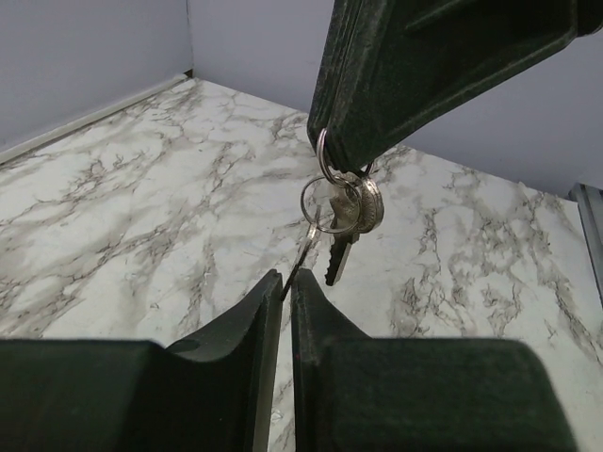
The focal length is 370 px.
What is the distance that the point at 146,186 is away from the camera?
1.488 ft

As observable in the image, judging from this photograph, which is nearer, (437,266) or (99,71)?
(437,266)

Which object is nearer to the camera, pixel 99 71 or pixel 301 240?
pixel 301 240

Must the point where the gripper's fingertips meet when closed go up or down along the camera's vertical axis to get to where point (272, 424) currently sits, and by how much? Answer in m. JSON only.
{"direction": "down", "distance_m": 0.126}

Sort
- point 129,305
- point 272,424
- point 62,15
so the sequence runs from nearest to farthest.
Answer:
1. point 272,424
2. point 129,305
3. point 62,15

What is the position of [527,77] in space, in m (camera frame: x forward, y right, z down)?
(0.540, 0.328, -0.226)

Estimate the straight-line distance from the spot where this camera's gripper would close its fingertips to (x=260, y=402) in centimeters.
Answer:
7.3

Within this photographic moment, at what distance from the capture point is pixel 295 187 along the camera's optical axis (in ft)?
1.627

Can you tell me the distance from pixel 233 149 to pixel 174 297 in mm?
273

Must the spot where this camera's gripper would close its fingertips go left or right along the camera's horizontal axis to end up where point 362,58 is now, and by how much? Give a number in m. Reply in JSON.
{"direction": "right", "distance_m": 0.021}

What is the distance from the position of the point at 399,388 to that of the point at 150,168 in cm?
50.7

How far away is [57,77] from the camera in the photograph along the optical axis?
1.684 ft

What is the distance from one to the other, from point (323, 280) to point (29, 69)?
46.9cm

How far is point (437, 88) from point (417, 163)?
51.7 cm

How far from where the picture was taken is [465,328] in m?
0.364

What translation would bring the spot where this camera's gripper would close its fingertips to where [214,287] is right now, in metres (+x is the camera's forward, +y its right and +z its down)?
(0.207, -0.080, 0.036)

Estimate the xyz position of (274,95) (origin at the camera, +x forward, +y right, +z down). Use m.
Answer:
(0.718, -0.059, -0.264)

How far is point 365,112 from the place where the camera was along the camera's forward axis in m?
0.089

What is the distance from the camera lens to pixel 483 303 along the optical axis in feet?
1.281

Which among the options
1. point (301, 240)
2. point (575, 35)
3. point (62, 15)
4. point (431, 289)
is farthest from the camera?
point (62, 15)

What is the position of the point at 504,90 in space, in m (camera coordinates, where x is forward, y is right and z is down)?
(0.561, 0.306, -0.215)

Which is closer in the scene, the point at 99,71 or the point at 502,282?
the point at 502,282

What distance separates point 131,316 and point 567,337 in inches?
16.71

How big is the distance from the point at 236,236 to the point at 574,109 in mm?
527

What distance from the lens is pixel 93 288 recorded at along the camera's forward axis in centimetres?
33.6

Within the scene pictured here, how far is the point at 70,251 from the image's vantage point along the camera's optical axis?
14.28 inches

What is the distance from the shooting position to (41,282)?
33.4 cm
